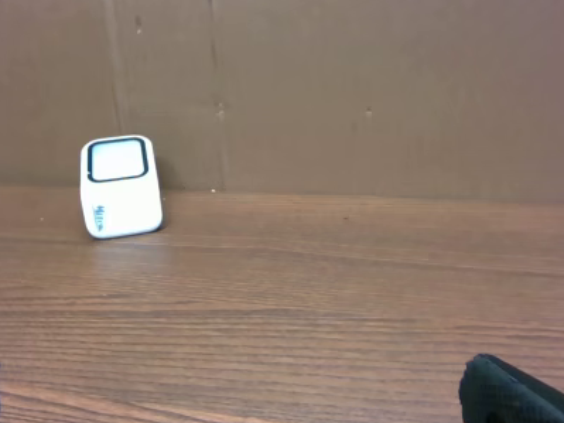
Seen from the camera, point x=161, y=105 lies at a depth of 24.4 inches.
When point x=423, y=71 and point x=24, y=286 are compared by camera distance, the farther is point x=423, y=71.
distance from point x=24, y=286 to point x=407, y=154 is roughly 18.7 inches
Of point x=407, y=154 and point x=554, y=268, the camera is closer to point x=554, y=268.
